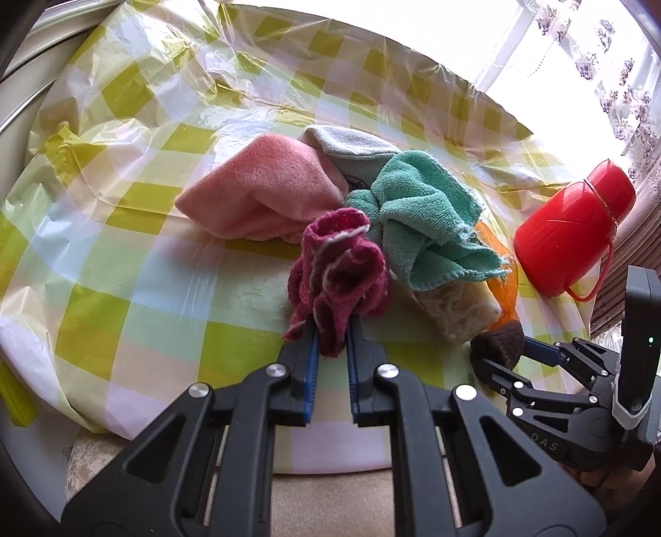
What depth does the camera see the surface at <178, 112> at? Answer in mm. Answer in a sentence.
The surface at <178, 112> sits 229 mm from the camera.
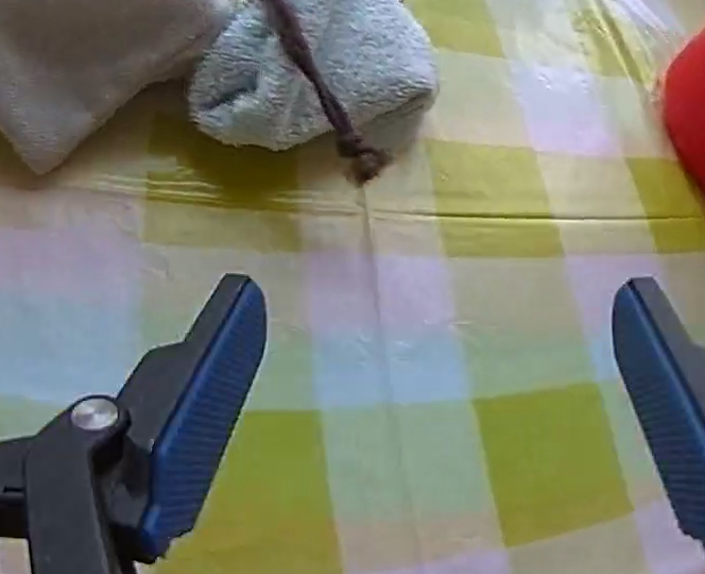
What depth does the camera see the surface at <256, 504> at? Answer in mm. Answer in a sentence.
The surface at <256, 504> sits 192 mm from the camera.
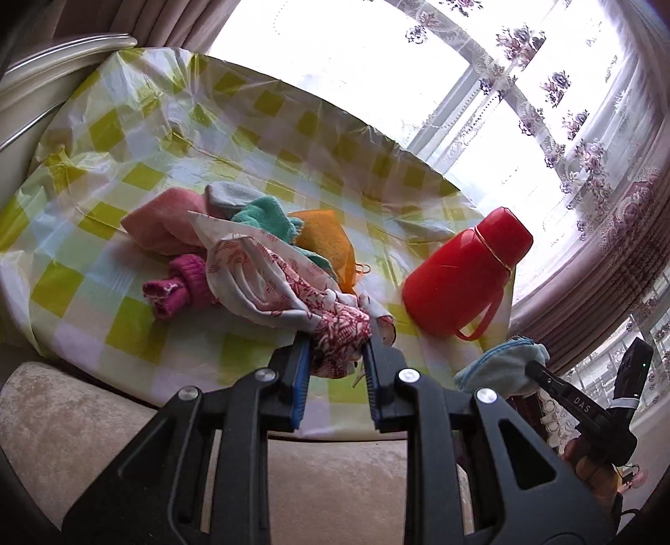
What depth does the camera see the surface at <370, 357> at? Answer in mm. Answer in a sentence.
The surface at <370, 357> sits 92 mm from the camera.
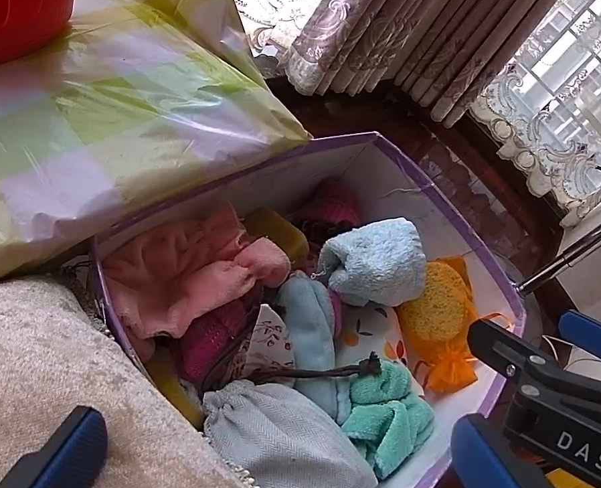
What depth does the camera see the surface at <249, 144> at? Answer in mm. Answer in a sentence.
The surface at <249, 144> sits 265 mm from the camera.
